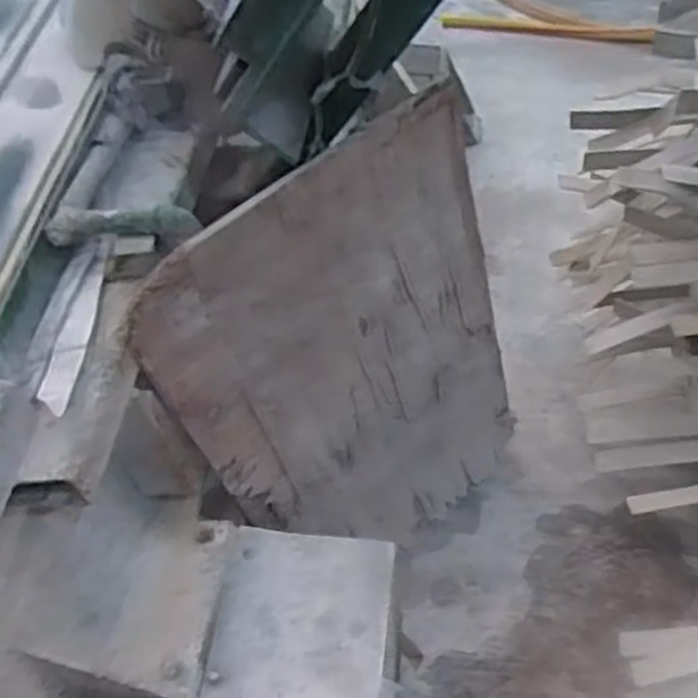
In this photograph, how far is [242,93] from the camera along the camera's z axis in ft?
3.329

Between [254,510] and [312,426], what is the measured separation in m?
0.154

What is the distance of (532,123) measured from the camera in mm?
2344

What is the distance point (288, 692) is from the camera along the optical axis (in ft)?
3.187

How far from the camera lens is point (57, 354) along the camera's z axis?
0.954 m

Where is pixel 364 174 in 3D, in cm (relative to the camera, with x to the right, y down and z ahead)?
(2.8, -22.1, 109.6)

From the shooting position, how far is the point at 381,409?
4.245ft

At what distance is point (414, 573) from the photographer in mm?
1430

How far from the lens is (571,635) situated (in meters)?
1.294

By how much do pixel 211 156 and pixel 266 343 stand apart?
36.1 cm

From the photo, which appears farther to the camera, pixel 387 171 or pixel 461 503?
pixel 461 503

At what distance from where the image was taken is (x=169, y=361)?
3.374ft

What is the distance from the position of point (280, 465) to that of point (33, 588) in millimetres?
392

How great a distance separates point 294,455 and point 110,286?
13.52 inches

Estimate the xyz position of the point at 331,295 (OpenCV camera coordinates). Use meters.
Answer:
(-0.018, -0.068, 1.140)

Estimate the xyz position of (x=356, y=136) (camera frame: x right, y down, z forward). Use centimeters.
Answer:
(1.8, -26.1, 107.3)

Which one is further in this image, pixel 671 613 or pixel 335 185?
pixel 671 613

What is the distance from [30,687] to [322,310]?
1.906ft

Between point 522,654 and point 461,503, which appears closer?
point 522,654

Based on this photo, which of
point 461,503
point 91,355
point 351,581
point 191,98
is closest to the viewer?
point 91,355

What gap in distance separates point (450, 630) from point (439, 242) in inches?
26.47

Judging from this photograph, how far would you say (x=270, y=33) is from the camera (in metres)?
0.942

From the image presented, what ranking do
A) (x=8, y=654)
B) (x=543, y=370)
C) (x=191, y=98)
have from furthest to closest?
(x=543, y=370) > (x=191, y=98) > (x=8, y=654)
